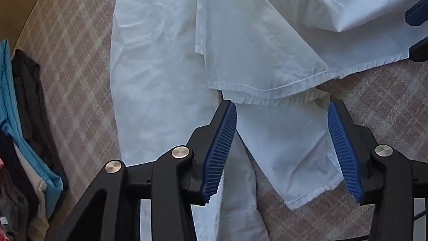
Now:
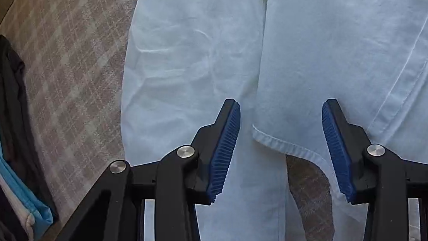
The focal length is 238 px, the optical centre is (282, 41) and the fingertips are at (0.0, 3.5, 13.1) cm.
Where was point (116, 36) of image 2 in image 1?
[106, 23]
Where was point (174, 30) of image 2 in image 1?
[144, 7]
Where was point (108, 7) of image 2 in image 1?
[100, 5]
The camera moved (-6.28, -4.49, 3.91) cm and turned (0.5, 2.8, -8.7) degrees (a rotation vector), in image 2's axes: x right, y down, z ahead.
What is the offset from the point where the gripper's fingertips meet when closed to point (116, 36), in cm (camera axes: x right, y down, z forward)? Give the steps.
In image 1: (106, 23)
Lens distortion: too large to triangulate
Depth ≈ 16.6 cm
Right of the camera ≈ -14.1 cm
Down from the camera ≈ -0.5 cm
Offset = (right, down, depth) - fingertips = (-14.1, -0.5, 16.6) - (0.0, 3.5, 13.1) = (-14.1, -4.0, 3.5) cm
Would the fingertips close on that exact spot? no
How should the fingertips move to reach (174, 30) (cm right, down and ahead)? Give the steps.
In image 1: (144, 7)
Lens distortion: too large to triangulate
Depth ≈ 15.6 cm
Right of the camera ≈ -7.7 cm
Down from the camera ≈ -0.8 cm
Offset = (right, down, depth) - fingertips = (-7.7, -0.8, 15.6) - (0.0, 3.5, 13.1) = (-7.7, -4.3, 2.5) cm
Would the fingertips close on that exact spot? no
